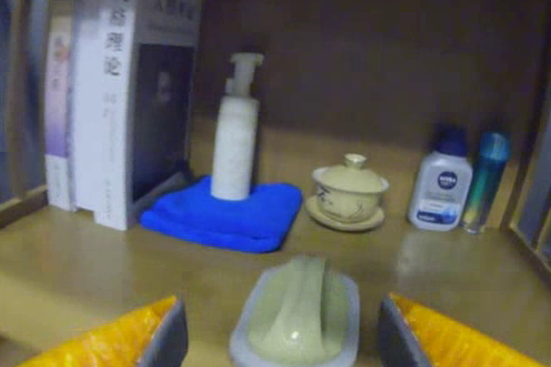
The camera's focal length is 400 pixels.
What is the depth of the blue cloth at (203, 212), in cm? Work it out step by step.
Physical size ≈ 14.4 cm
Edges: (149, 208), (293, 219)
Size in the image = √((293 − 149)² + (219 − 208)²) = 144 px
Distance from the camera = focal length × physical size ÷ size in the image = 400 × 14.4 ÷ 144 = 40.0 cm
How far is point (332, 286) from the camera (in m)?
0.230
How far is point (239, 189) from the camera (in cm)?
44.4
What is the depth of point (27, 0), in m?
0.279
